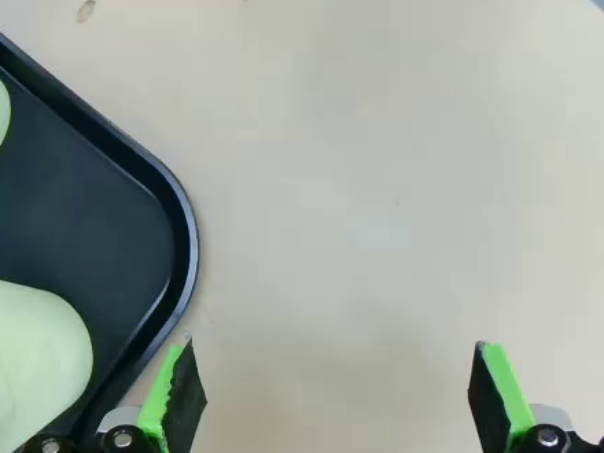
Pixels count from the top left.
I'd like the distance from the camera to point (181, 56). 10.4 in
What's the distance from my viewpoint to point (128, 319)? 9.3 in
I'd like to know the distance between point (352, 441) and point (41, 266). 7.3 in
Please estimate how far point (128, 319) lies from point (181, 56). 5.7 in
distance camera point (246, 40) 10.6 in
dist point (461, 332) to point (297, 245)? 4.0 in
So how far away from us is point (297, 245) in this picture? 10.0 in
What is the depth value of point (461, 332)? 10.0 in
